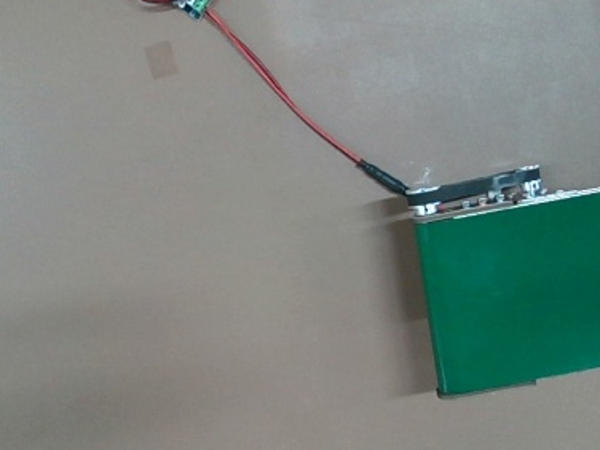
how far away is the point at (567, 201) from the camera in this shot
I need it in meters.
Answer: around 0.516 metres
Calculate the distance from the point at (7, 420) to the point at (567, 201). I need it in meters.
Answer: around 0.541 metres
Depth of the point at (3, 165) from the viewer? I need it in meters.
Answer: around 0.546 metres
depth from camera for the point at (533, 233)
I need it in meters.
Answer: around 0.517 metres
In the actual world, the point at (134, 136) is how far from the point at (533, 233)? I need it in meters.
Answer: around 0.352 metres
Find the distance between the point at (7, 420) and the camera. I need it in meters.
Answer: around 0.570 metres
